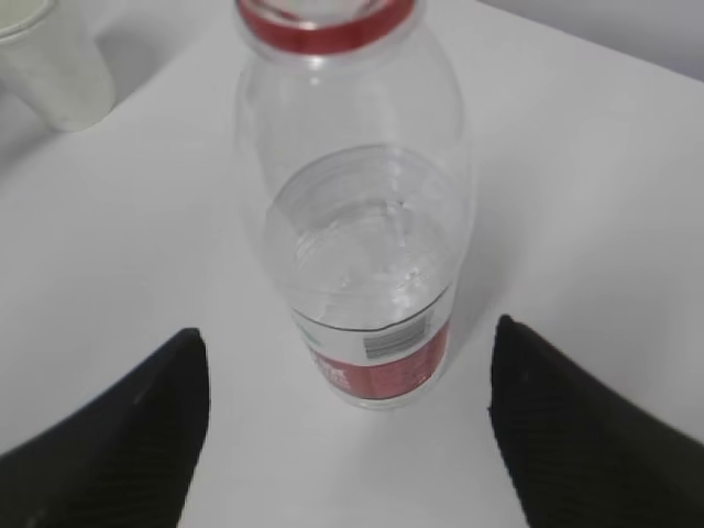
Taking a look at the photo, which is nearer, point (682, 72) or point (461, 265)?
point (461, 265)

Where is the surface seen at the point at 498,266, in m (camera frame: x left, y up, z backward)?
(-0.079, -0.012, -0.296)

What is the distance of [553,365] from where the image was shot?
96mm

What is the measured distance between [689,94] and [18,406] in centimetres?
42.7

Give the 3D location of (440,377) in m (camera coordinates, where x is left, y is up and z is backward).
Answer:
(-0.043, -0.067, -0.270)

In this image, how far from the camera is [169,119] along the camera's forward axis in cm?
37.5

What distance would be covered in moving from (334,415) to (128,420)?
7.60 inches

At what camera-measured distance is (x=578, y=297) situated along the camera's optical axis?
28.3 centimetres

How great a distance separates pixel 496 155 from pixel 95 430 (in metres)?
0.294

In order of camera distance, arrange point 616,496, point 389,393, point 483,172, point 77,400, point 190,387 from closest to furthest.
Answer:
point 616,496 < point 190,387 < point 389,393 < point 77,400 < point 483,172

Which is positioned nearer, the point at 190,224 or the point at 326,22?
the point at 326,22

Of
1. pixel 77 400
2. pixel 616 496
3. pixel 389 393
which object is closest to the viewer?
pixel 616 496

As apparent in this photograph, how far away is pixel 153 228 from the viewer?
331 mm

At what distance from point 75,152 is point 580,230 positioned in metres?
0.326

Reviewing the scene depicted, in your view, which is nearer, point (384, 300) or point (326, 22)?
point (326, 22)

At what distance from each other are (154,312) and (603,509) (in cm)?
26.8

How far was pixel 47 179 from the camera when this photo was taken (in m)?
0.358

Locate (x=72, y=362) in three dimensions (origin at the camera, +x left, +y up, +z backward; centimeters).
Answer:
(15.2, -6.4, -29.2)

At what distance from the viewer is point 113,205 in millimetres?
342

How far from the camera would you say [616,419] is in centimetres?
8.1

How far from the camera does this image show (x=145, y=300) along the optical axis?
12.07 inches

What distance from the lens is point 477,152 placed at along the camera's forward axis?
1.102 feet

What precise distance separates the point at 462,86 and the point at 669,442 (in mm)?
319
